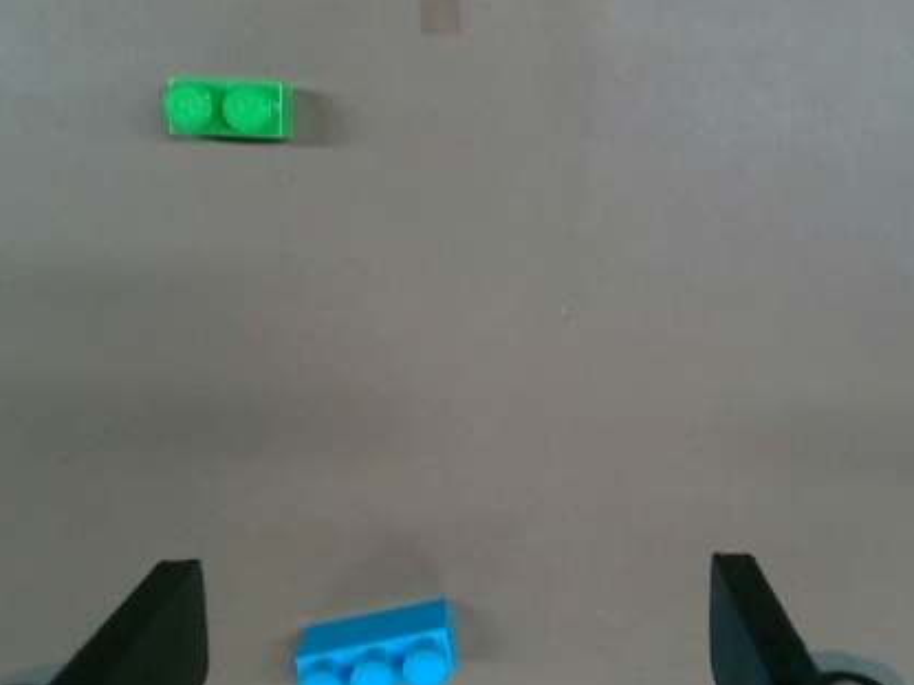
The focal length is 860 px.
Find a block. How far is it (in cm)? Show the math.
Location: (364, 657)
Endpoints: (299, 674), (454, 641)
Apparent size = √((454 − 299)² + (674 − 641)²) = 158 px
True size ≈ 9.5 cm
Distance = focal length × true size ÷ apparent size = 860 × 9.5 ÷ 158 = 51.7 cm
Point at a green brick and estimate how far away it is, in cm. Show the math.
Location: (247, 109)
Endpoints: (165, 106), (291, 111)
Apparent size = √((291 − 165)² + (111 − 106)²) = 126 px
True size ≈ 6.8 cm
Distance = focal length × true size ÷ apparent size = 860 × 6.8 ÷ 126 = 46.4 cm
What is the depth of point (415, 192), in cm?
52.9
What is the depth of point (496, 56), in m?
0.523
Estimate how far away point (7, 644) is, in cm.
54.2
